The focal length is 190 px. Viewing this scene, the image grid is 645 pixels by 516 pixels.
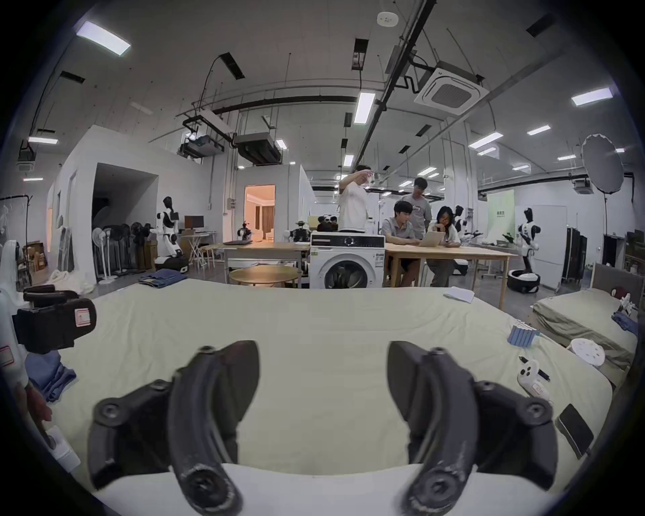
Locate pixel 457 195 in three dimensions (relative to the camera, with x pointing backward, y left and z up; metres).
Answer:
(-5.154, -4.528, 2.106)

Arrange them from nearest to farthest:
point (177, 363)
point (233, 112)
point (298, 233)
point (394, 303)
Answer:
1. point (177, 363)
2. point (394, 303)
3. point (298, 233)
4. point (233, 112)

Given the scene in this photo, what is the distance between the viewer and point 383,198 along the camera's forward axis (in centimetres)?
841.7

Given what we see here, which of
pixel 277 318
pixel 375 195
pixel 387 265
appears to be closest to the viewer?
pixel 277 318

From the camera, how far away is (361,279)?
4.975ft

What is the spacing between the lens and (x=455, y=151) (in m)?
4.893

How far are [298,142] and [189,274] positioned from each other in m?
7.421

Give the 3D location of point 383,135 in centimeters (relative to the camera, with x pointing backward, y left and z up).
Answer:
(-689.0, -265.3, 531.2)

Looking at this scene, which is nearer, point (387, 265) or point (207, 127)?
point (387, 265)

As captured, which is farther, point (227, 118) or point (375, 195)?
point (375, 195)

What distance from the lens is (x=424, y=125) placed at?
18.068ft

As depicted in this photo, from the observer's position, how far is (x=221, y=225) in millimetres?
5502

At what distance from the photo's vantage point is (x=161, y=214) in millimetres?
2689

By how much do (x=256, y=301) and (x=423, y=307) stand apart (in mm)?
718

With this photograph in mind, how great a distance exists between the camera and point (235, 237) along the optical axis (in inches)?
244.02

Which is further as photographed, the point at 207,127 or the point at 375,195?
the point at 375,195

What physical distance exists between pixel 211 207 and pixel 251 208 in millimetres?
1495

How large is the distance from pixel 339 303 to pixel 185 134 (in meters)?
6.704

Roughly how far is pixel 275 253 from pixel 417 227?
1.950 metres

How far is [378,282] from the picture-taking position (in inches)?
58.48

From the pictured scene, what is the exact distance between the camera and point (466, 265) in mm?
3364

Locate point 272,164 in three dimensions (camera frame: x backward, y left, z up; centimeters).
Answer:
(-597.5, 171.3, 325.8)

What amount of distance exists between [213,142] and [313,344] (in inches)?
244.78
